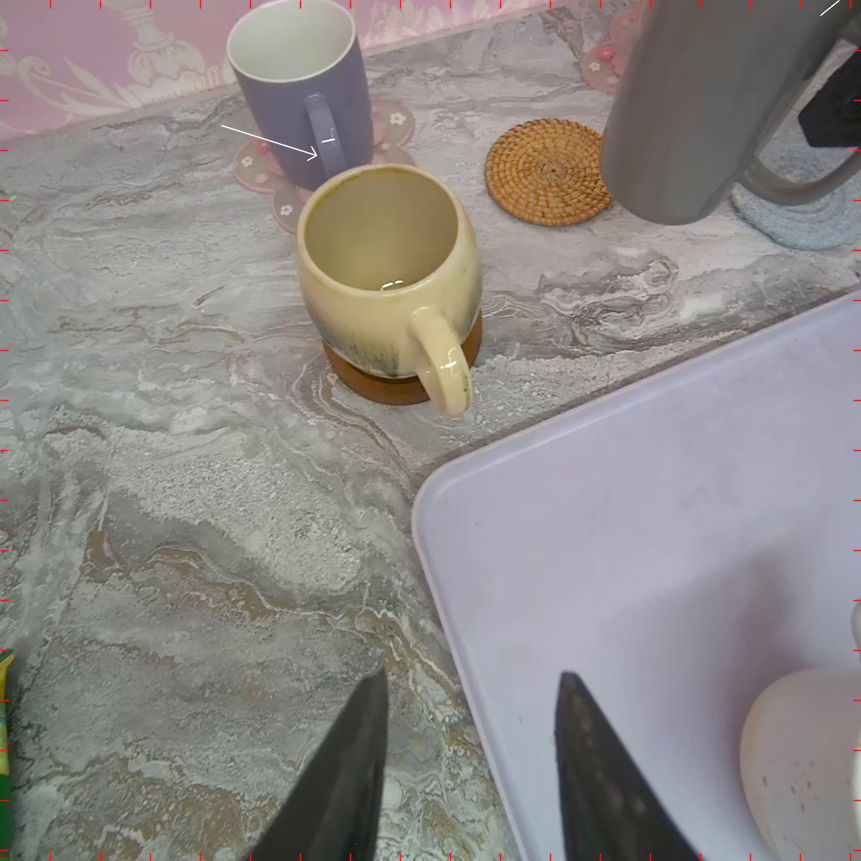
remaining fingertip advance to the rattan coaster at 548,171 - 36.7 cm.
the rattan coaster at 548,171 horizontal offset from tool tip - Right 6.2 cm.
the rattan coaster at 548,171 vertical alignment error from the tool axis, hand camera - Up 8.2 cm.
